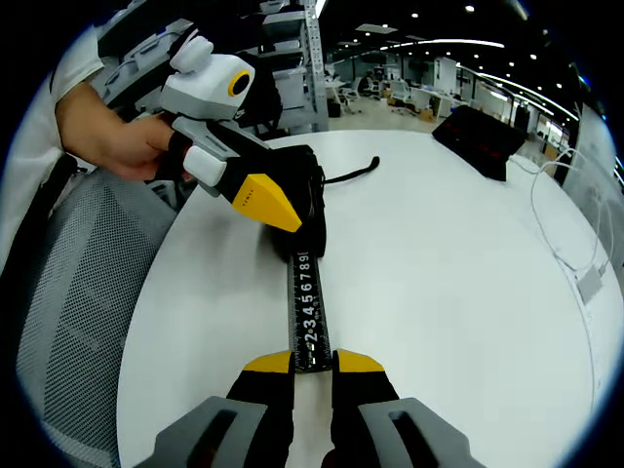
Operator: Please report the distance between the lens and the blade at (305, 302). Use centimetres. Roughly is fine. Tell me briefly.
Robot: In camera coordinates, the blade at (305, 302) has a depth of 13 cm.
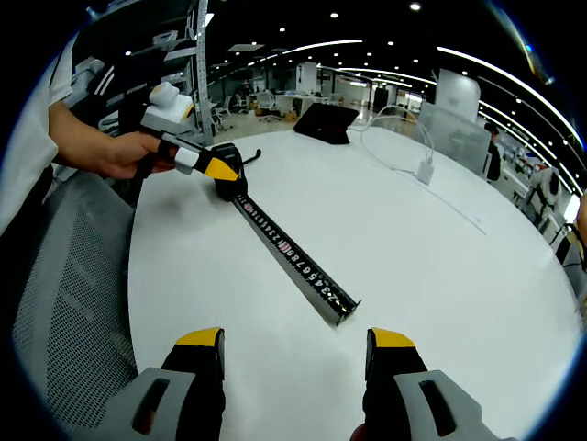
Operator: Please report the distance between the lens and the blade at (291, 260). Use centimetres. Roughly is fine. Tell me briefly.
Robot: In camera coordinates, the blade at (291, 260) has a depth of 20 cm.
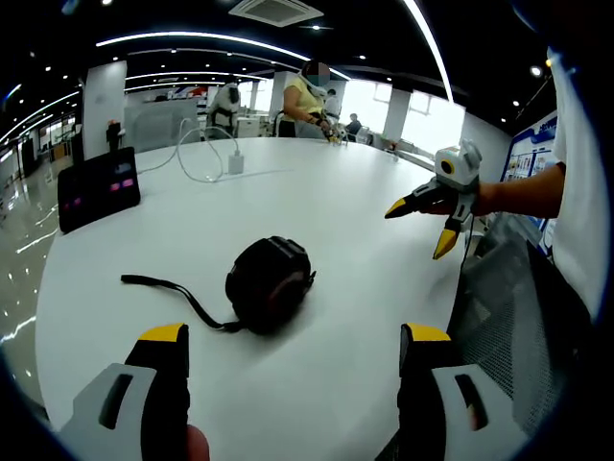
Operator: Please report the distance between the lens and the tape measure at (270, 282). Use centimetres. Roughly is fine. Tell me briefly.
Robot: In camera coordinates, the tape measure at (270, 282) has a depth of 16 cm.
